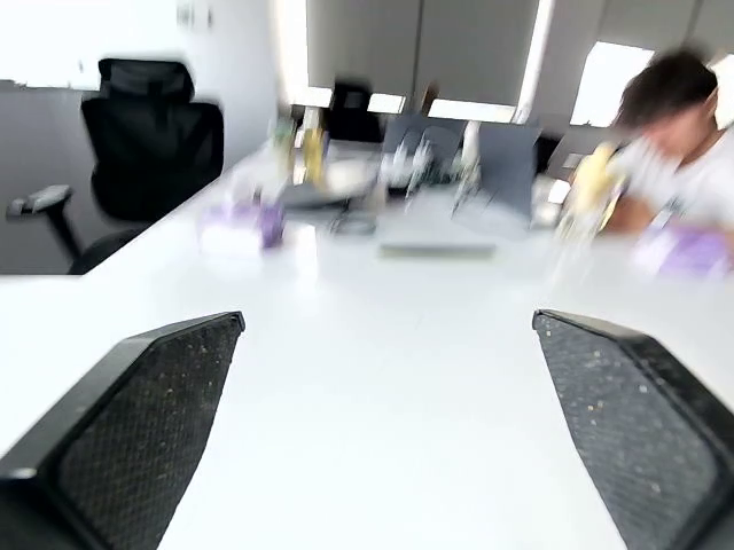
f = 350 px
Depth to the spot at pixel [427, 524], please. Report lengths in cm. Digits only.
23.7
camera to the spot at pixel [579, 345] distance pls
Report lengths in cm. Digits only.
7.7
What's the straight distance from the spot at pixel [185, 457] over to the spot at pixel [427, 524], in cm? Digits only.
21.7
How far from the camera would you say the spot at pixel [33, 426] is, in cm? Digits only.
5.0
